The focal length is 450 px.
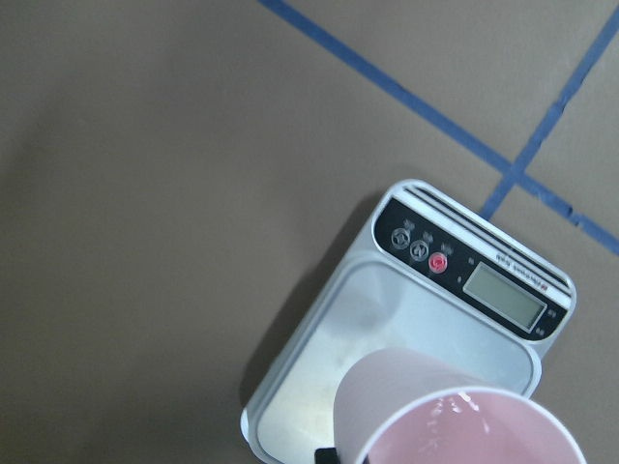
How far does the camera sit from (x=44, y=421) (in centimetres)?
30.7

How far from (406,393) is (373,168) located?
0.17 m

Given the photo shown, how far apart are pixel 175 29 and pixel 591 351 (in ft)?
1.18

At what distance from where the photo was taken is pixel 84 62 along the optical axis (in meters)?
0.29

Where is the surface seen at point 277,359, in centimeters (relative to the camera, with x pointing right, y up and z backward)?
(-2.2, -8.5, -30.8)

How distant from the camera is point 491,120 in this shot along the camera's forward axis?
0.30m

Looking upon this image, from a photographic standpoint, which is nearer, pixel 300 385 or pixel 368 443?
pixel 368 443

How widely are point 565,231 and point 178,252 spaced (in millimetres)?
265

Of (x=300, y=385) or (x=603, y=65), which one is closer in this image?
(x=300, y=385)

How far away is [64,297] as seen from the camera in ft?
0.99

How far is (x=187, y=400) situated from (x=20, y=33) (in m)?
0.27

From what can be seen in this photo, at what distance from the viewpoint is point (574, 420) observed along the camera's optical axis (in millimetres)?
320

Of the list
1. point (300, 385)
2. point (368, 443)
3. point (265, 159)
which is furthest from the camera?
point (265, 159)

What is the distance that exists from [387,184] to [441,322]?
3.81 inches

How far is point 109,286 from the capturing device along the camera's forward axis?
30.2 cm

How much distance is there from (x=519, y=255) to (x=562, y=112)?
0.341ft

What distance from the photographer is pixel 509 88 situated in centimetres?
30.4

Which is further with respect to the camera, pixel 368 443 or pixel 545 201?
pixel 545 201

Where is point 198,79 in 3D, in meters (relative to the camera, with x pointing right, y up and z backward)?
(-0.073, 0.102, -0.297)

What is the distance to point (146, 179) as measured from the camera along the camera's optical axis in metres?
0.30

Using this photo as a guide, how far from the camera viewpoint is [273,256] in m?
0.30

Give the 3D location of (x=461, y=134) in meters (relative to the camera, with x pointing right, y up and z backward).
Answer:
(0.103, 0.068, -0.304)

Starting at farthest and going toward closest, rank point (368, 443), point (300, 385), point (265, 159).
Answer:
point (265, 159), point (300, 385), point (368, 443)
